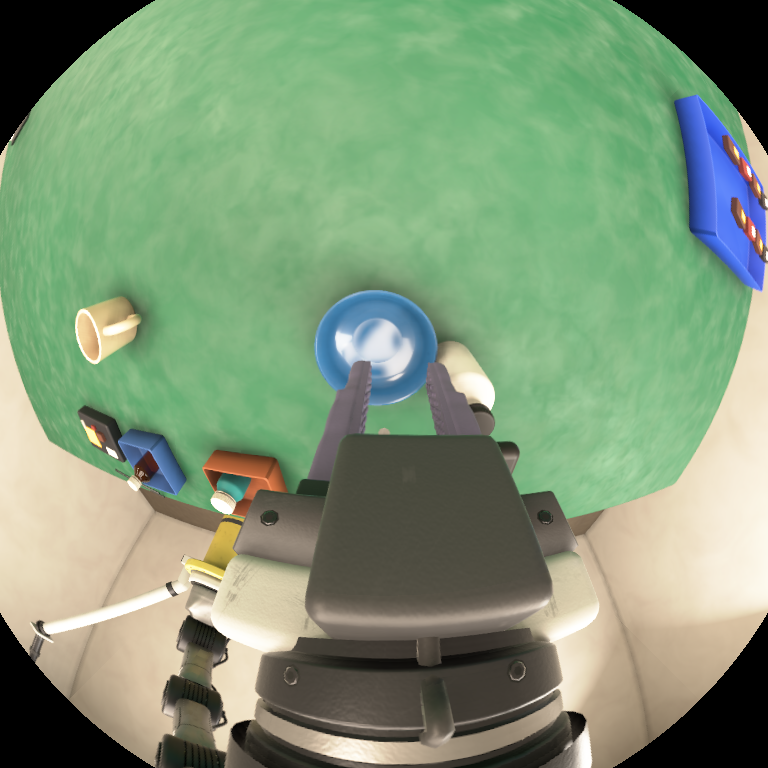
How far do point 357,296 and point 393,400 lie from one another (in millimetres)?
90

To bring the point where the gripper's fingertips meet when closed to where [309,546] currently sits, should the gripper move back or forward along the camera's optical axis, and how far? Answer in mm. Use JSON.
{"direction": "back", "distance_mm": 119}

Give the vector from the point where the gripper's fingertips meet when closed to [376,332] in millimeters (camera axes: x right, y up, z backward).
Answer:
(-16, 37, -58)

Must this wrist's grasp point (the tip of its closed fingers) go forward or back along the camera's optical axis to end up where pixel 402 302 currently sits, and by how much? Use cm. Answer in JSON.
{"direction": "forward", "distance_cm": 2.5}

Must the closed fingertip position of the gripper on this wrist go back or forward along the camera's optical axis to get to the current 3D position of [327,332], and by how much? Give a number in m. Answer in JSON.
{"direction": "forward", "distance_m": 0.043}

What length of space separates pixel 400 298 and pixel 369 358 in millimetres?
69

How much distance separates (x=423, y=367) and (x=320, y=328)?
88 mm

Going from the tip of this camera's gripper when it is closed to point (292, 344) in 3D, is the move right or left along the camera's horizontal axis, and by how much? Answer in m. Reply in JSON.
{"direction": "left", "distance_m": 0.095}

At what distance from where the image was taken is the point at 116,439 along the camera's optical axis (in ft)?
0.996

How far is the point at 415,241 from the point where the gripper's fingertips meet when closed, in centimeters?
11.3

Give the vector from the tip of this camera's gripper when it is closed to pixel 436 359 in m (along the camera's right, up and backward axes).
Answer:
(0.032, 0.013, -0.039)

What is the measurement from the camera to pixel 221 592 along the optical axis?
0.035 meters

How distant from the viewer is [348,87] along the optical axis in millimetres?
126

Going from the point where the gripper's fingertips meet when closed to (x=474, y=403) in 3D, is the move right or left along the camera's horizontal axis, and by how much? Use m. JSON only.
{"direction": "right", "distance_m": 0.046}

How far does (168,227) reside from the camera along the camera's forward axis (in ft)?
0.588

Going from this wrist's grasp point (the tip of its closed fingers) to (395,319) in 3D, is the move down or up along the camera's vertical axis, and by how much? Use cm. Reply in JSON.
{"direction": "up", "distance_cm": 4.7}

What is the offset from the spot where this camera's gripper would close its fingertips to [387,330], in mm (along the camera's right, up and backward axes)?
(-6, 39, -57)

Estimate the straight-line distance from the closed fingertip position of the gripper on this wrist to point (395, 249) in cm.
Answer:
10.7

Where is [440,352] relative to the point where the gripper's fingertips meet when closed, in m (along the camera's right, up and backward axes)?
(0.037, 0.019, -0.048)

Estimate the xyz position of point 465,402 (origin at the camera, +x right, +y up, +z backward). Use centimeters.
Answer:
(3.8, -0.9, -12.2)
